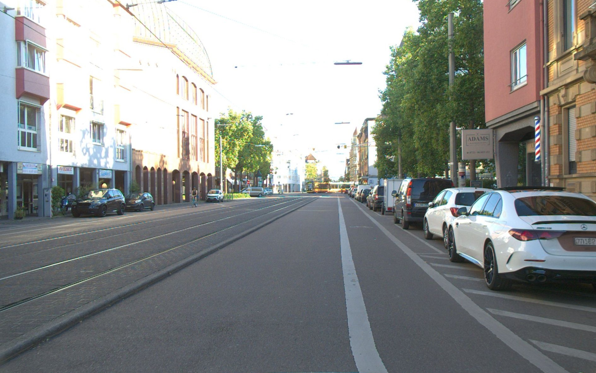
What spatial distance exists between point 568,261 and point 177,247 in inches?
355

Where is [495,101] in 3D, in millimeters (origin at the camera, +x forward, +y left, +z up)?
(21589, -8409, 3444)

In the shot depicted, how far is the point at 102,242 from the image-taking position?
14.2 metres

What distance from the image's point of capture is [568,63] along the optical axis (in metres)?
15.5

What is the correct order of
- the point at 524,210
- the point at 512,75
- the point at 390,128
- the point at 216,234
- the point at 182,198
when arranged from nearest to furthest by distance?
the point at 524,210 < the point at 216,234 < the point at 512,75 < the point at 390,128 < the point at 182,198

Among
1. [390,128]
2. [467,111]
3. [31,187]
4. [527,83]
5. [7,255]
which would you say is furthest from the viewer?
[390,128]

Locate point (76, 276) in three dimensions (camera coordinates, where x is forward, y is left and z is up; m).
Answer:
(8.80, 3.81, -1.47)

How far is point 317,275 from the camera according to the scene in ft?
29.2

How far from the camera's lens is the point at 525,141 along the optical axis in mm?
21765

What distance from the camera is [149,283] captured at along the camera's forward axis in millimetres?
7841

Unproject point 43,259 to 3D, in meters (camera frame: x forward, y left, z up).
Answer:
(10.97, 5.46, -1.49)

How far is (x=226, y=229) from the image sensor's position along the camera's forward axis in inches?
700

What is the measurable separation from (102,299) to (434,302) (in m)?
4.38

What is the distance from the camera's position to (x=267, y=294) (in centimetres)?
731

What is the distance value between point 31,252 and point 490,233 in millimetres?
10469

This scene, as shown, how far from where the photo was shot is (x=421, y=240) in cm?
1461

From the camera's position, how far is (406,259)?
1081 centimetres

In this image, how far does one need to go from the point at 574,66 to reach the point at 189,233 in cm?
1270

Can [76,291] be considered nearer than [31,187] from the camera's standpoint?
Yes

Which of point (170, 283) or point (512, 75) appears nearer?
point (170, 283)

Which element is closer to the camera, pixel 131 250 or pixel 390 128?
pixel 131 250

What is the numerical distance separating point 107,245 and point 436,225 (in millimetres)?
8929

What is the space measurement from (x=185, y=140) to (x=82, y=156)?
25277 mm
